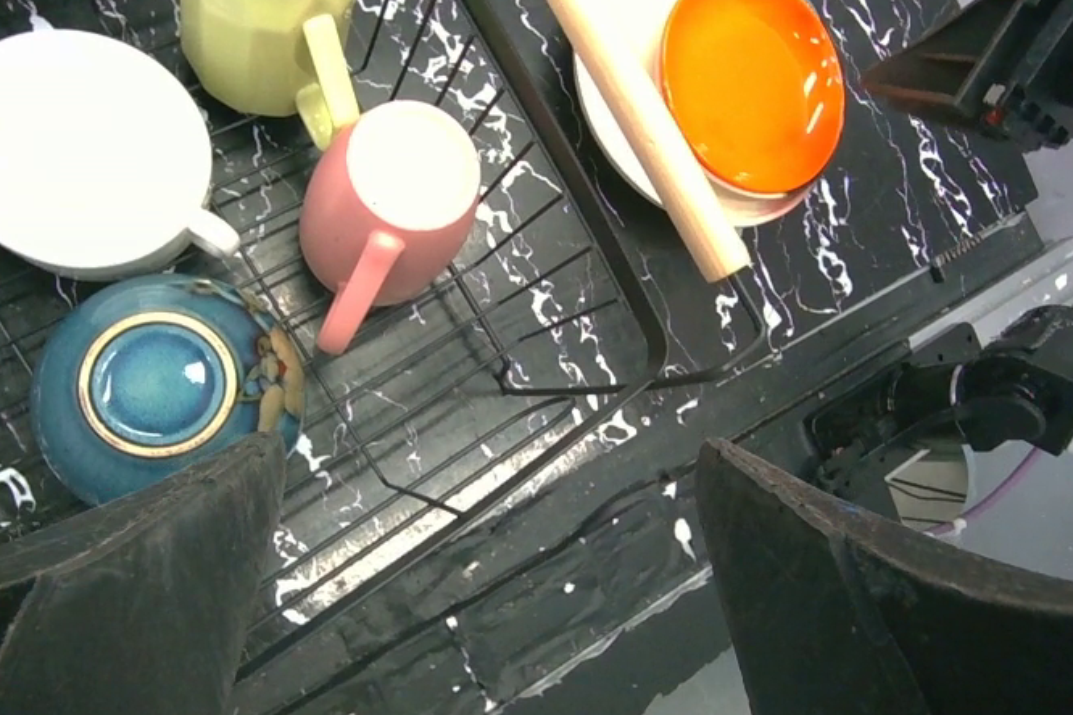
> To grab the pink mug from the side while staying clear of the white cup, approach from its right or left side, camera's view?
right
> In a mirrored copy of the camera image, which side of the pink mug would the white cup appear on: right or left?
right
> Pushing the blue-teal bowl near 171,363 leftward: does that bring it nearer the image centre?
no
